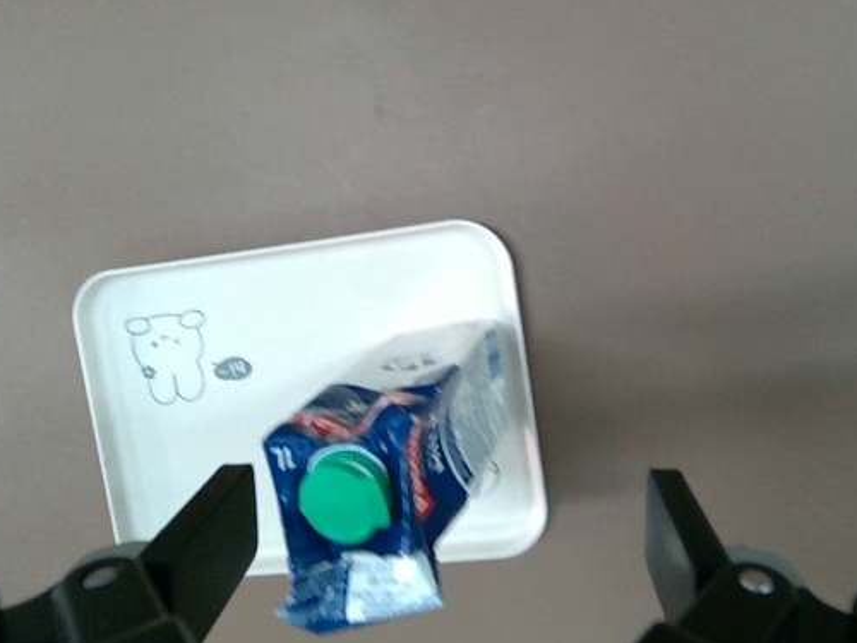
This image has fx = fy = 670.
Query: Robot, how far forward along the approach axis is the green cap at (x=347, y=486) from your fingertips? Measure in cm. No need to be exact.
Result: 7cm
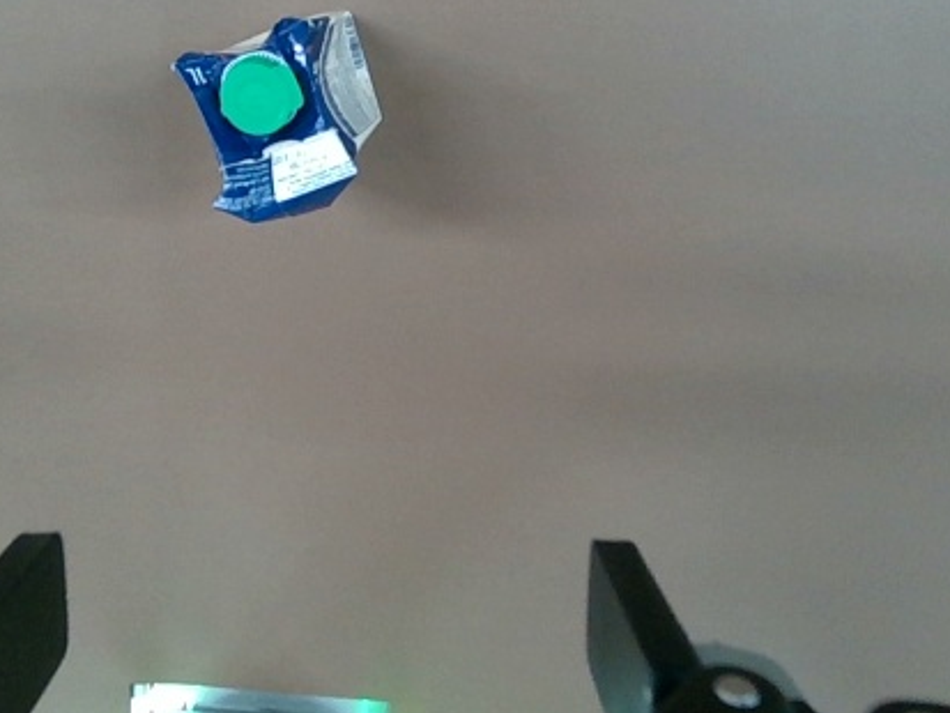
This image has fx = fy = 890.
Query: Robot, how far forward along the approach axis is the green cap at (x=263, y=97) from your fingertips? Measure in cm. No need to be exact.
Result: 21cm
